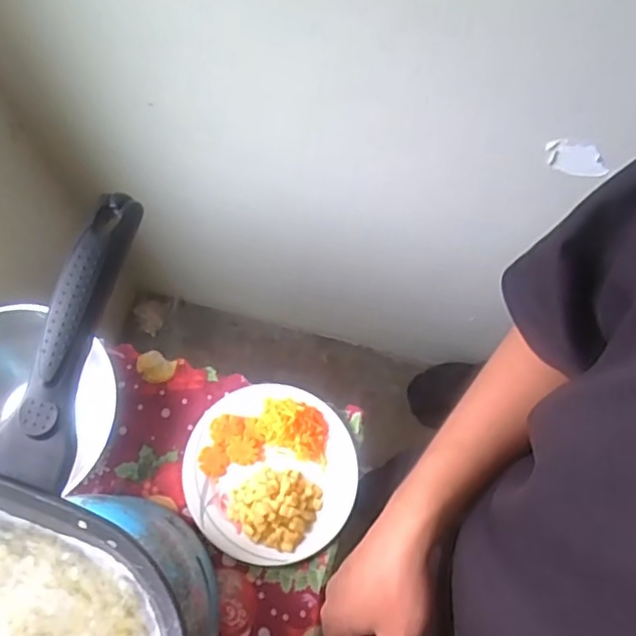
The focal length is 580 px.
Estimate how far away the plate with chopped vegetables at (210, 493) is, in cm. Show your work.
Edge pixels: (270, 382), (270, 566)
Physical span ~ 22.3 cm
Span in the image = 566 - 382 = 184 px
Depth = focal length * physical span / span in the image = 580 * 22.3 / 184 = 70.3 cm
